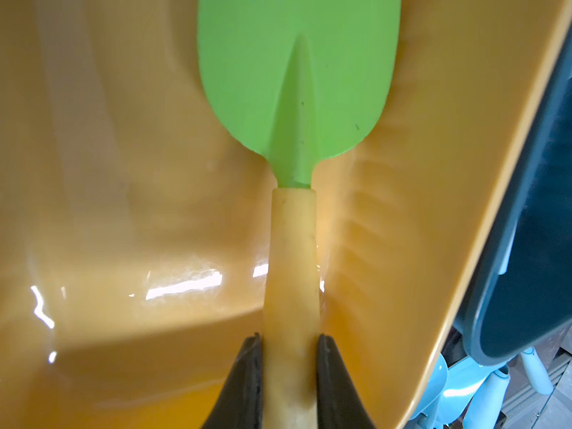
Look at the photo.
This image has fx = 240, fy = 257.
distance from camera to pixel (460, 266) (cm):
8.4
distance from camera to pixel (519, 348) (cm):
13.5
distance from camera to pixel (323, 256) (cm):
14.0
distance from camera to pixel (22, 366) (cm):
9.5
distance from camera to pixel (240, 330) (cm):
13.5
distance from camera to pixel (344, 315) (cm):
13.8
